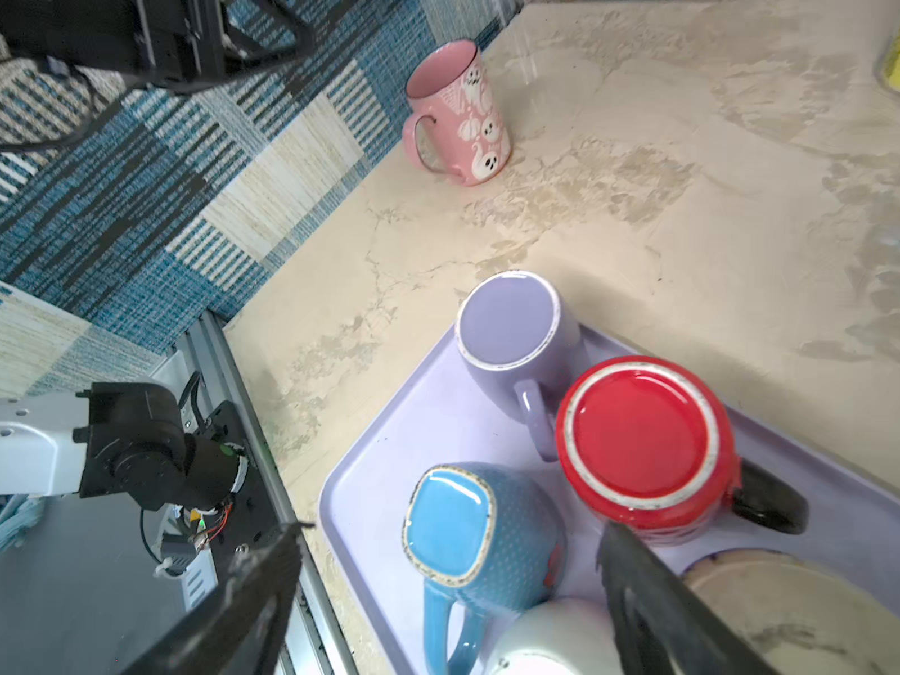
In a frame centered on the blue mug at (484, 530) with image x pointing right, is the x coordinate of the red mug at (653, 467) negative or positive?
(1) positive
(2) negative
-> 1
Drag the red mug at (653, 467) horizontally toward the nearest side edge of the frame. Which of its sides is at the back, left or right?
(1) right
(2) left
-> 2
